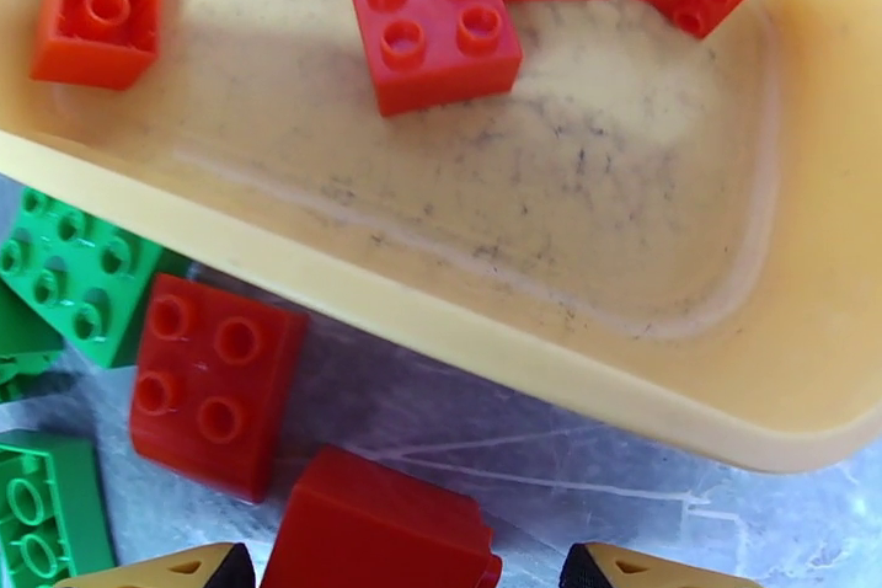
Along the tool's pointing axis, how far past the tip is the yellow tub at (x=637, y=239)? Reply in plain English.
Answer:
The yellow tub at (x=637, y=239) lies ahead of the gripper tips, along the gripper axis, by 5.0 centimetres.
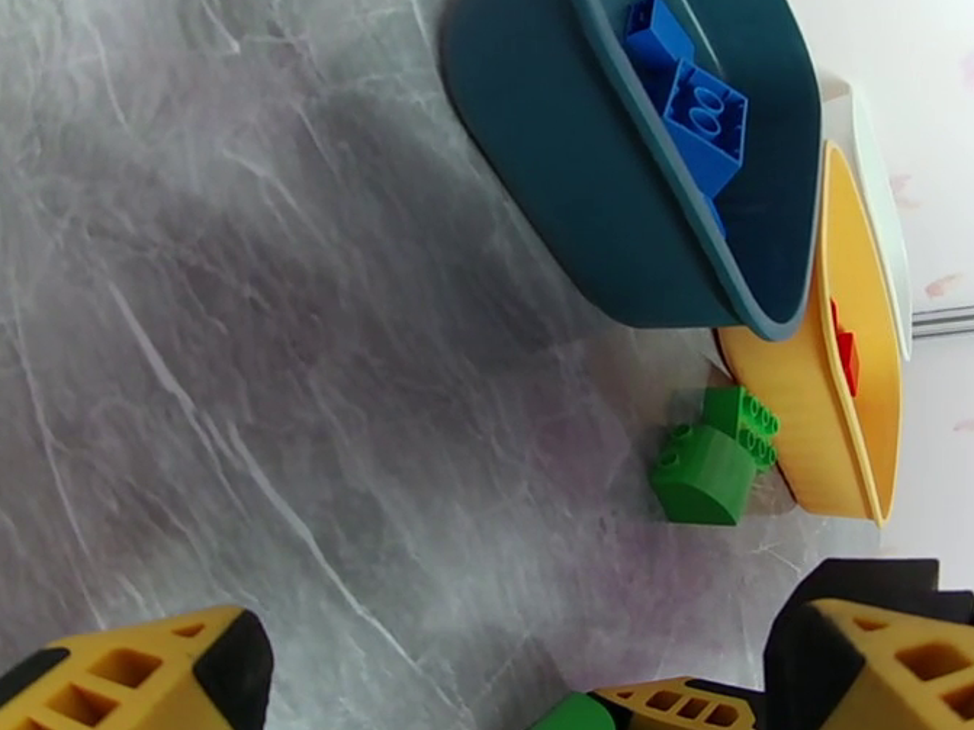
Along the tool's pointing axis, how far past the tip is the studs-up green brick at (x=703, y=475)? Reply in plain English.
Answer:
The studs-up green brick at (x=703, y=475) lies ahead of the gripper tips, along the gripper axis, by 12.3 centimetres.
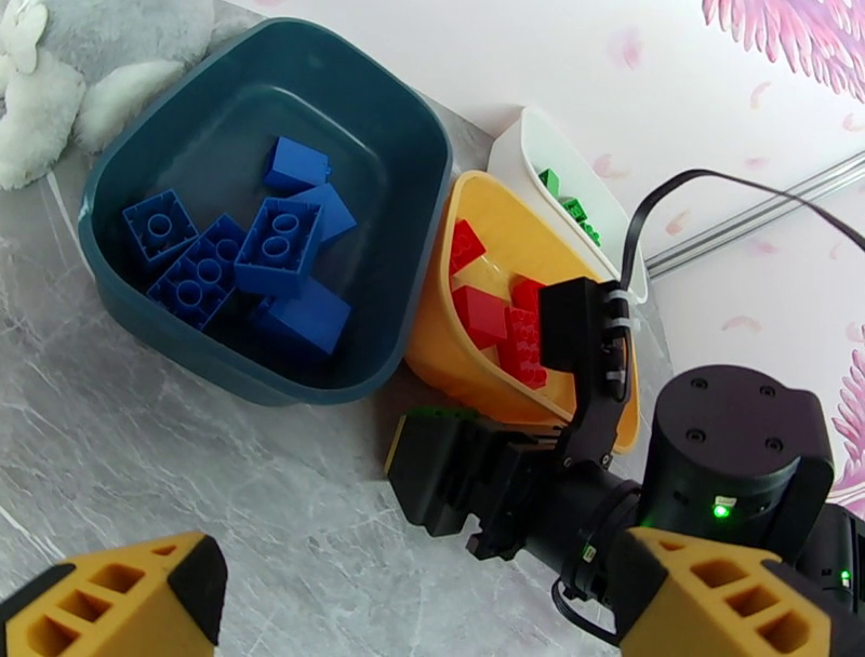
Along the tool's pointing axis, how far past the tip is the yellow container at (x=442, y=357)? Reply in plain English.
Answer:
The yellow container at (x=442, y=357) lies ahead of the gripper tips, along the gripper axis, by 16.3 centimetres.
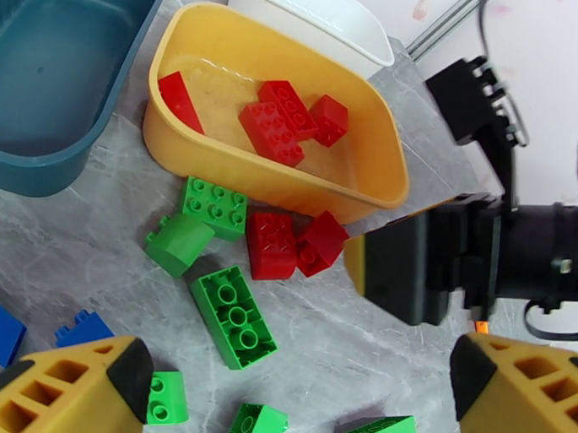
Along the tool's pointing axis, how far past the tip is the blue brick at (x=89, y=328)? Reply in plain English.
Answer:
The blue brick at (x=89, y=328) lies ahead of the gripper tips, along the gripper axis, by 3.8 centimetres.
